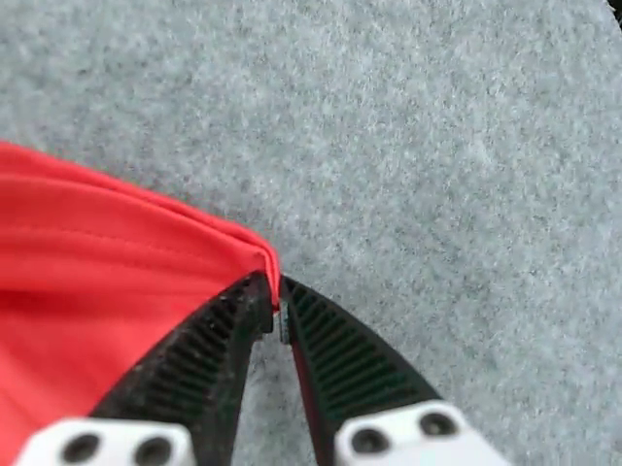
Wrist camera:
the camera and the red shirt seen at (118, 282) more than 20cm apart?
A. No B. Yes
A
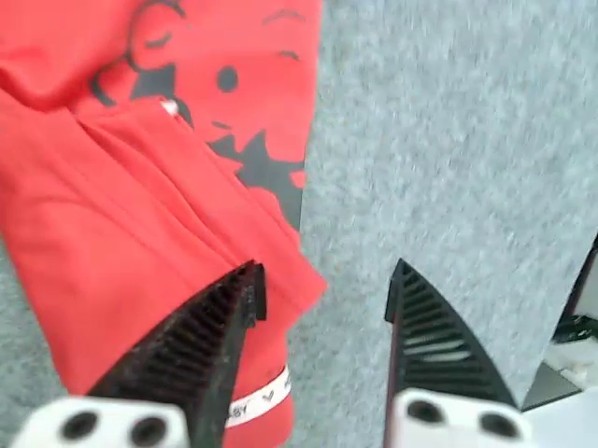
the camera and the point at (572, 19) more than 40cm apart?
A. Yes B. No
B
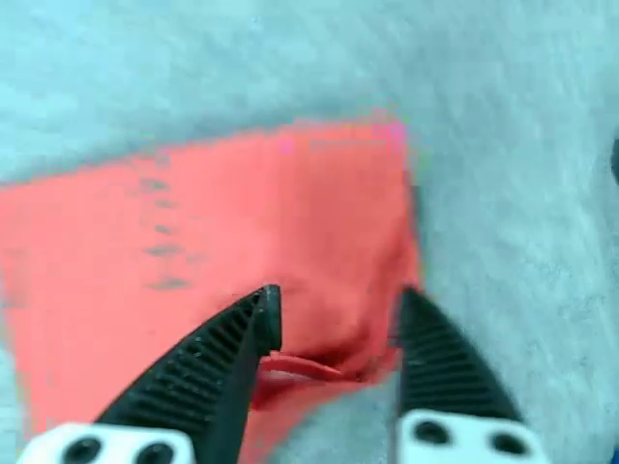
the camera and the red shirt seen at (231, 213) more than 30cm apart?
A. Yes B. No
B
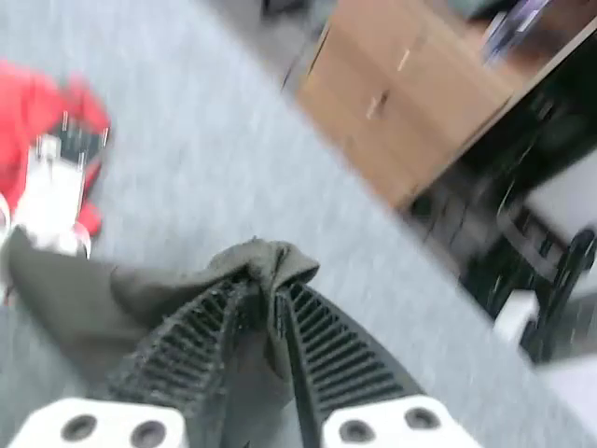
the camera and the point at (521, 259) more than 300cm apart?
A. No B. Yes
A
